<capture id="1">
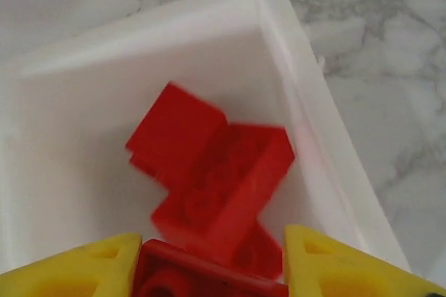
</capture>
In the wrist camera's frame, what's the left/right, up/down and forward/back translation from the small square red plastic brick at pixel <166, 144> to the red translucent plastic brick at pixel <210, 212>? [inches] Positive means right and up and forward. [0.8, -0.9, -1.1]
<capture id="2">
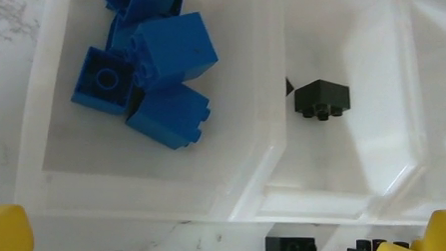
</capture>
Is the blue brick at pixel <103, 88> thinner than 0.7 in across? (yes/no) no
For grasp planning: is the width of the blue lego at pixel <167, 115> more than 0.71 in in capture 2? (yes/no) yes
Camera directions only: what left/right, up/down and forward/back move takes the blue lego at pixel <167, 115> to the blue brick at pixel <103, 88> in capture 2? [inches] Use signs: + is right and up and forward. [-1.5, 0.6, -0.2]
